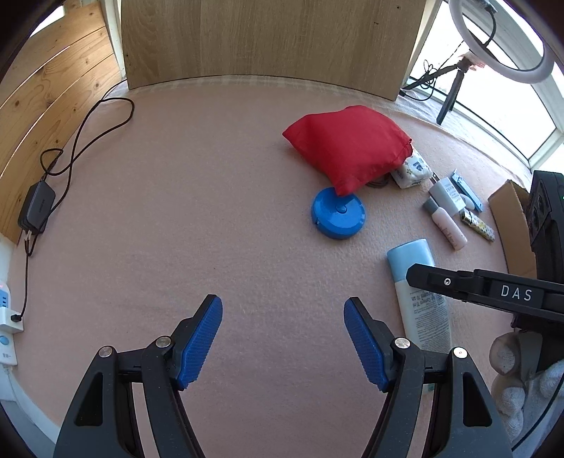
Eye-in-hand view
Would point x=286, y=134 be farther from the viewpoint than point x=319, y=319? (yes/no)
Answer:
Yes
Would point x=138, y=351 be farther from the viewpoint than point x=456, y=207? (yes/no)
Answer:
No
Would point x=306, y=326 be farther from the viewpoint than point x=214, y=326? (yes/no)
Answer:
Yes
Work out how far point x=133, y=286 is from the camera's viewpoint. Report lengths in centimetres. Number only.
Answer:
15.2
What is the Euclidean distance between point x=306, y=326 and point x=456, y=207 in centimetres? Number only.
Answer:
22.2
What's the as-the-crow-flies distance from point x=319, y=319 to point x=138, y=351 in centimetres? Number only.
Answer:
12.9
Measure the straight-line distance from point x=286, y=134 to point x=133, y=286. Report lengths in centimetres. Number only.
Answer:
21.1
